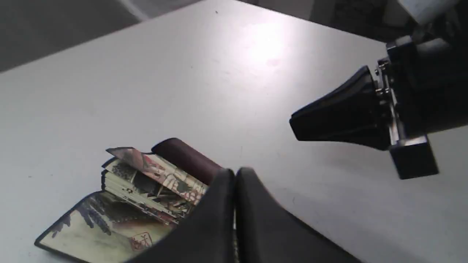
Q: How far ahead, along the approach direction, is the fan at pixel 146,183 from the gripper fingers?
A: 4.5 inches from the fingertips.
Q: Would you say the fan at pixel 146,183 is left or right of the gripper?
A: I'm going with left.
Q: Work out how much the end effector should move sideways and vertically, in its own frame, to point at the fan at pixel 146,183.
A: Move the gripper 2.6 inches to the left and 2.7 inches down.
